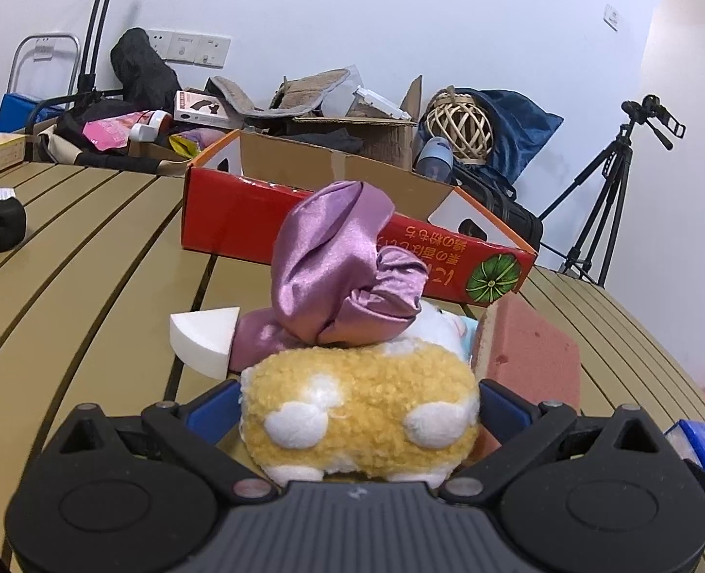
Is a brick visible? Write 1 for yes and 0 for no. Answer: 1
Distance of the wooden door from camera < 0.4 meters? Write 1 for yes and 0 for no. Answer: The camera can't see the wooden door from here.
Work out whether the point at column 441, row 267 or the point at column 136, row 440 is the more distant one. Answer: The point at column 441, row 267.
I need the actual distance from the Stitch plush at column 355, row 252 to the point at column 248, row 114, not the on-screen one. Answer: I can't tell, because I don't see any Stitch plush.
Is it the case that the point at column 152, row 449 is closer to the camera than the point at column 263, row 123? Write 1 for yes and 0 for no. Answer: 1
